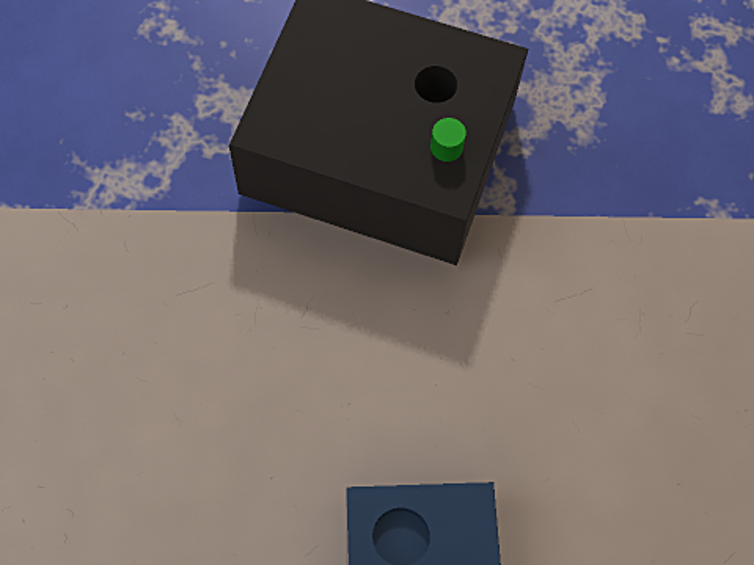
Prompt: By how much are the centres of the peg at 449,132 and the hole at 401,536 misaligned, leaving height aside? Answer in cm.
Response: 17.4

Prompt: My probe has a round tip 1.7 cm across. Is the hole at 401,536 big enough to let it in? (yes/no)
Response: Yes

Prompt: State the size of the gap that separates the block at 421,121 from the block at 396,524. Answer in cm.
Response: 11.2

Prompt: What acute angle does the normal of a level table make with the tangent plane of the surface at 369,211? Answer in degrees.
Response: 0

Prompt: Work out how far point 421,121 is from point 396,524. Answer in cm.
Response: 18.4

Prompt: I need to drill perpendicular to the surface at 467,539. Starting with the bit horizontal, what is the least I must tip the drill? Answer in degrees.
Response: 90

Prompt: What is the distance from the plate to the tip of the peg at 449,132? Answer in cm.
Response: 1.4

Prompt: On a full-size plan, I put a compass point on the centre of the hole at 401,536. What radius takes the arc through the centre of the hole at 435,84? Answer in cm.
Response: 20.8

